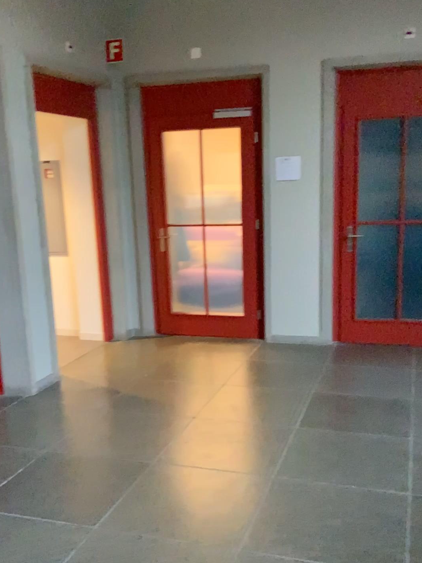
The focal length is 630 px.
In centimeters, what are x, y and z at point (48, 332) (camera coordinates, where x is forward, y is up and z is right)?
(487, -40, -125)

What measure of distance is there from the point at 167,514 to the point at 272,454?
2.67ft

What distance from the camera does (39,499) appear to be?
10.2ft

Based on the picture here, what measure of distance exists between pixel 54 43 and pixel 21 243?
1.63 metres

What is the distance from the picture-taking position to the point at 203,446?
3.67 meters

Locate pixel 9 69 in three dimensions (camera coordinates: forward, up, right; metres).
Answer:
(4.37, 1.43, -1.37)

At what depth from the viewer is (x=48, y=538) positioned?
9.09 feet

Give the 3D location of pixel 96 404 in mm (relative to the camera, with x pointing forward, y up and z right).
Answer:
(4387, -858, -801)

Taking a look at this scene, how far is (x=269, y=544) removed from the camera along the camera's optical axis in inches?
105

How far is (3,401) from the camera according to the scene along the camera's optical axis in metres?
4.55

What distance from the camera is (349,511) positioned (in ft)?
9.54

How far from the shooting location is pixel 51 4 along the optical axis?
192 inches

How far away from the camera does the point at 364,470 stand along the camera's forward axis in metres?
3.31

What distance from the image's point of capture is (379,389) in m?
4.52

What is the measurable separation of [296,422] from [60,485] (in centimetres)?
152
